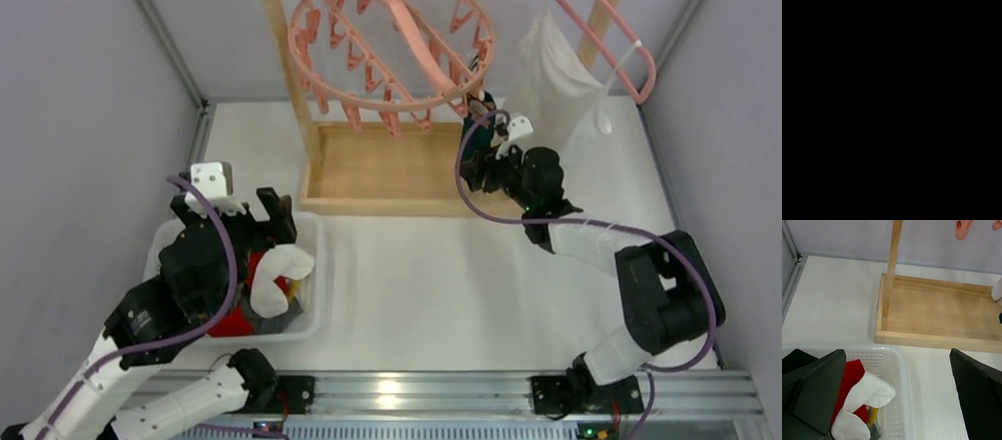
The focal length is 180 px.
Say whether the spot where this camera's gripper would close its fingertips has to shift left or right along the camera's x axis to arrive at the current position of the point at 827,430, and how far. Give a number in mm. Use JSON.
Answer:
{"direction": "left", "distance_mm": 45}

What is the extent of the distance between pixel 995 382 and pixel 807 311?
0.575 meters

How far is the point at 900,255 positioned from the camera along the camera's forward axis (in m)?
0.711

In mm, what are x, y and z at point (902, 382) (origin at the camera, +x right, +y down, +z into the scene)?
(23, 109, 373)

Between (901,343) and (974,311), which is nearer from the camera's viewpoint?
(901,343)

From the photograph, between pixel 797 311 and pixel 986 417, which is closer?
pixel 986 417

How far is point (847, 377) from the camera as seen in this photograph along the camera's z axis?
0.393 m

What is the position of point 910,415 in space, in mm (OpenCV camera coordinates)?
(37, 165, 343)

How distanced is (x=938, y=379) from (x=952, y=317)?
22.0cm

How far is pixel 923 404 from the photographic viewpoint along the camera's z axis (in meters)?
0.453

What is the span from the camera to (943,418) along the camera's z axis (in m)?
0.441

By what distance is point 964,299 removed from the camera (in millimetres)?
645

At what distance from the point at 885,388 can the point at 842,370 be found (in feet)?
0.823

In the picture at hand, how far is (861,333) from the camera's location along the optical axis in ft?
1.765

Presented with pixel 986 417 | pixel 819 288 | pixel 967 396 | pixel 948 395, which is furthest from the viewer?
pixel 819 288

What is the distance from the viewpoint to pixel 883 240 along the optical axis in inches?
25.85

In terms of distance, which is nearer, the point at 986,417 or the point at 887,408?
the point at 986,417

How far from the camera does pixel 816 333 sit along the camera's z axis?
0.522m

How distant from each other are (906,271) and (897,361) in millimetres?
422

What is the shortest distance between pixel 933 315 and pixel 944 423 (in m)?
0.320

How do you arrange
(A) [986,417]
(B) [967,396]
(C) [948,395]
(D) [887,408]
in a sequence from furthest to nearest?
(C) [948,395]
(D) [887,408]
(B) [967,396]
(A) [986,417]

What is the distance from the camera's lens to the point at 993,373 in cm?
9.0

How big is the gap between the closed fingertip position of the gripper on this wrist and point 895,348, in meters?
0.262

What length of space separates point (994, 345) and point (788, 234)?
0.771 meters

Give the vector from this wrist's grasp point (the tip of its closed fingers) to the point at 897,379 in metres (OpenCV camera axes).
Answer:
(0.008, 0.090, 0.244)

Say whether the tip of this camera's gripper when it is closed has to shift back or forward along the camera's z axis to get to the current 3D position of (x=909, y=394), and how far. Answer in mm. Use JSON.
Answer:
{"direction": "forward", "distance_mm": 214}

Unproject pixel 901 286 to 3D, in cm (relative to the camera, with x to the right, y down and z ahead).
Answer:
(3.3, -15.2, 63.0)
